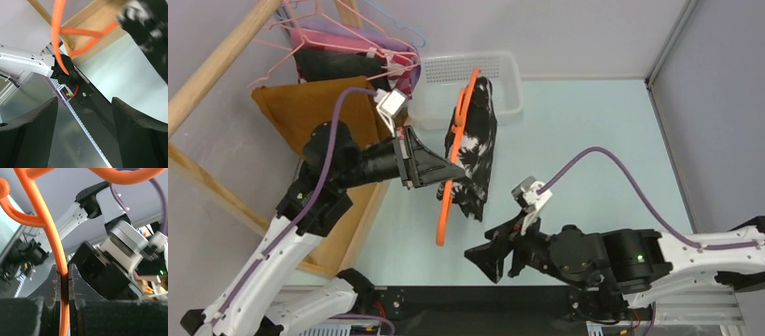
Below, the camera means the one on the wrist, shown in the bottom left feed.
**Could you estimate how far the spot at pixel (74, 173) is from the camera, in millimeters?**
716mm

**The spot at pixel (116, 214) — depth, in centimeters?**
42.0cm

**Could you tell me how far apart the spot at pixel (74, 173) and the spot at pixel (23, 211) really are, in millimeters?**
323mm

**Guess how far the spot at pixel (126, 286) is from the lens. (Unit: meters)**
0.254m

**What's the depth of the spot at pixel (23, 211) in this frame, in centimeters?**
84.6cm

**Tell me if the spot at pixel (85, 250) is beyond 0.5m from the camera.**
no

